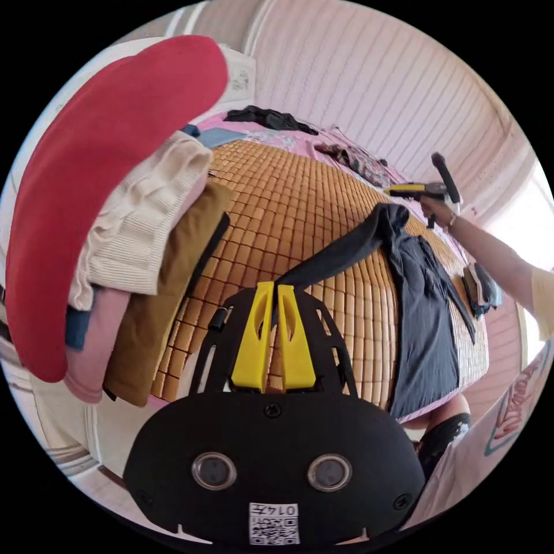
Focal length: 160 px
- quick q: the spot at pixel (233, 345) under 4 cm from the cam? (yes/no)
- No
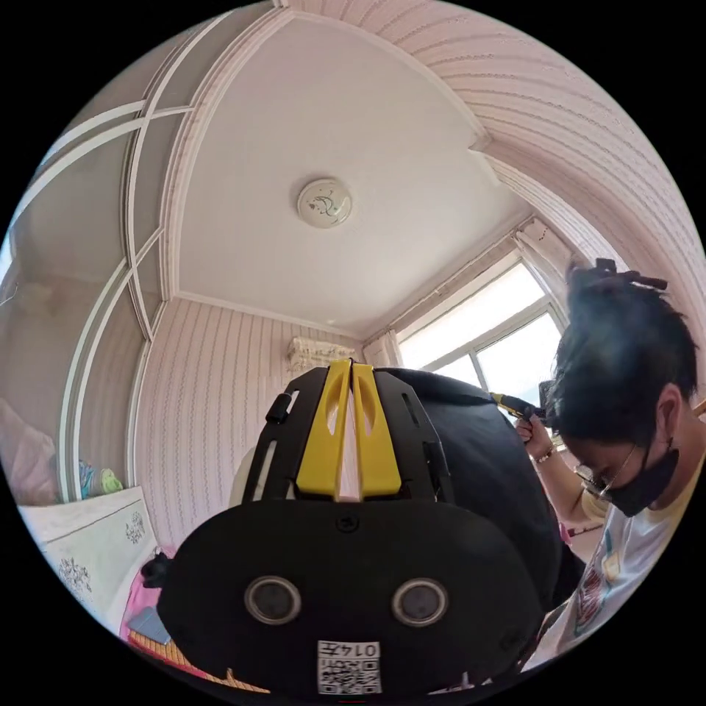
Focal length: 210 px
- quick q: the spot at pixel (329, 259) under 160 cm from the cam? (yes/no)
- No
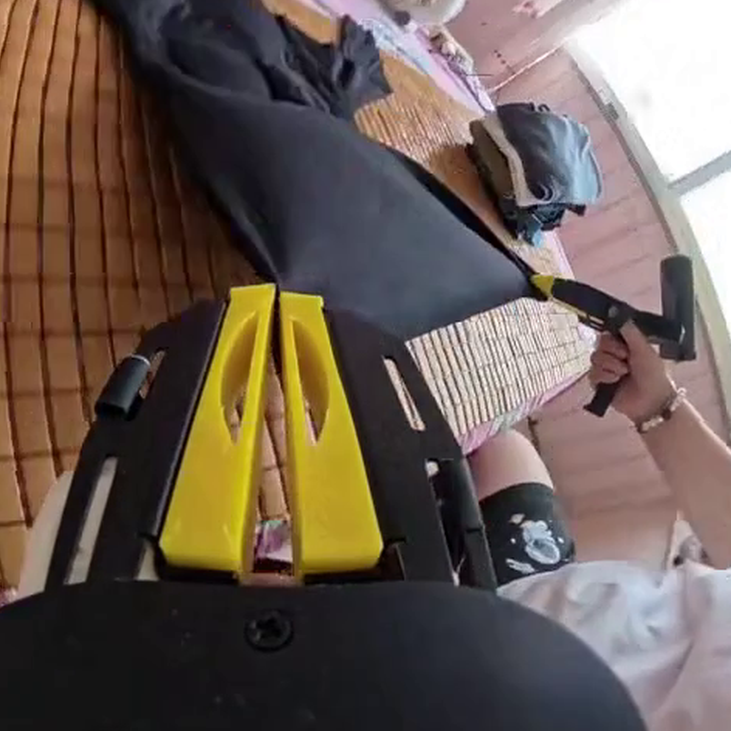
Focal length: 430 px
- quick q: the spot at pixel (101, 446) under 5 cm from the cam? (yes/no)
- No
